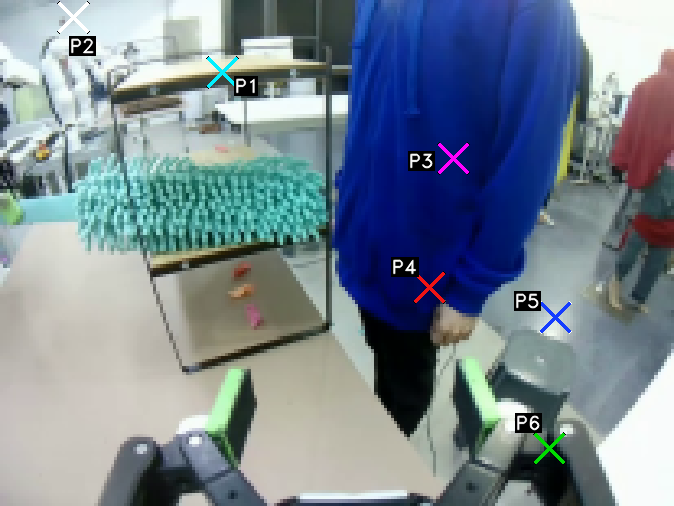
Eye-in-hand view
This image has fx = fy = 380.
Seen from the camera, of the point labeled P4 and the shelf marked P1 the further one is the point labeled P4.
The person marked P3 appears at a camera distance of 20 inches.
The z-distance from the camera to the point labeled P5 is 70 inches.
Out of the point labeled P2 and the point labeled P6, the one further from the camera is the point labeled P2.
